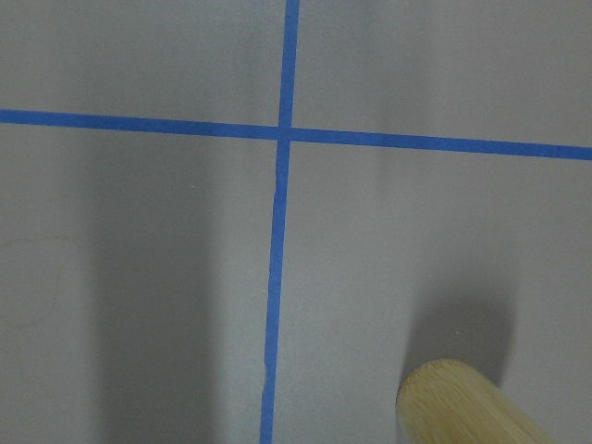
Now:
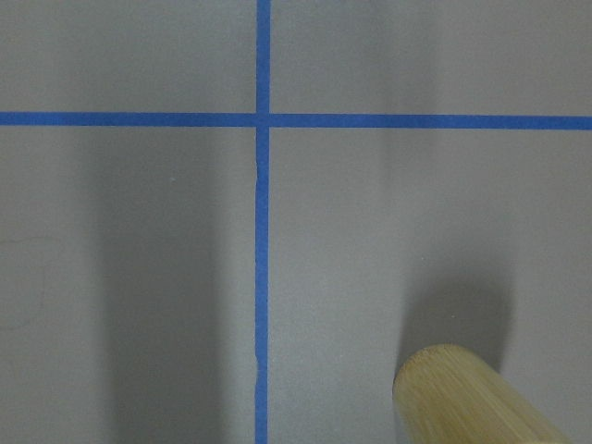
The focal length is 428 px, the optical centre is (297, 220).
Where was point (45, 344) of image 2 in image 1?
[55, 344]
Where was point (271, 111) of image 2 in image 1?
[293, 125]
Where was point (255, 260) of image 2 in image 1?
[269, 269]
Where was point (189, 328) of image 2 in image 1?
[200, 334]
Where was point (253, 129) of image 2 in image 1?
[275, 141]
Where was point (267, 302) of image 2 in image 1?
[279, 311]
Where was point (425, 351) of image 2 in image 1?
[430, 364]
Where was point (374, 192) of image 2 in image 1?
[388, 209]
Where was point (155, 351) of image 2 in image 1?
[165, 354]
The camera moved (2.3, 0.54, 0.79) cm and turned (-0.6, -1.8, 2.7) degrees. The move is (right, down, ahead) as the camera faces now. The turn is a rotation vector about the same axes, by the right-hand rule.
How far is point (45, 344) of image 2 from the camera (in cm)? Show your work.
Match in image 1: (55, 344)
Lens distortion: small
Without the rotation = (55, 344) rotated by (0.6, 1.8, -2.7) degrees = (79, 348)
Disparity in x = 79 - 45 = 34 px
Pixels from centre = 79 - 297 = -218 px
Depth = (focal length * move right - pixels from centre * move ahead) / disparity = (428 * 2.3 - (-218) * 0.79) / 34 = (984.4 - (-172.22)) / 34 = 1156.62 / 34 = 34.0 cm
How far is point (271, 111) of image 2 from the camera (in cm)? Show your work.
Match in image 1: (293, 125)
Lens distortion: small
Without the rotation = (293, 125) rotated by (0.6, 1.8, -2.7) degrees = (302, 120)
Disparity in x = 302 - 271 = 31 px
Pixels from centre = 302 - 297 = 5 px
Depth = (focal length * move right - pixels from centre * move ahead) / disparity = (428 * 2.3 - 5 * 0.79) / 31 = (984.4 - 3.95) / 31 = 980.45 / 31 = 31.6 cm
